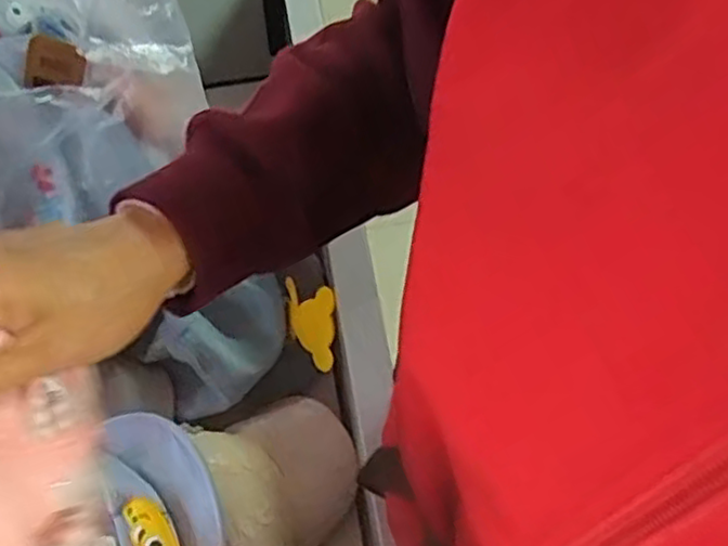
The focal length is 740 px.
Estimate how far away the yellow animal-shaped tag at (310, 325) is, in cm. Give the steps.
Edge pixels: (323, 285), (323, 373)
Physical size ≈ 7.0 cm
Size in pixels = 373 − 285 = 88 px
Distance = focal length × physical size ÷ size in pixels = 740 × 7.0 ÷ 88 = 58.9 cm
